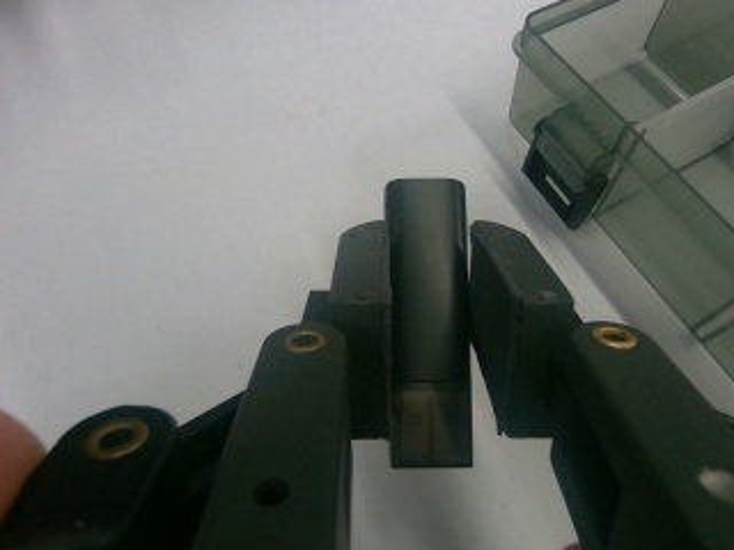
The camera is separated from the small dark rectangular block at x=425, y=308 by 0.097 metres.
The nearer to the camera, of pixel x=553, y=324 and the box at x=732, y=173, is pixel x=553, y=324.
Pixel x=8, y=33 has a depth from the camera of 0.225 metres.
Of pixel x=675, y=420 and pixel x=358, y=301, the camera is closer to pixel x=675, y=420.
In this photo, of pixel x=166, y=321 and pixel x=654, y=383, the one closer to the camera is pixel x=654, y=383.
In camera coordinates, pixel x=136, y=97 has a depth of 0.200 metres.
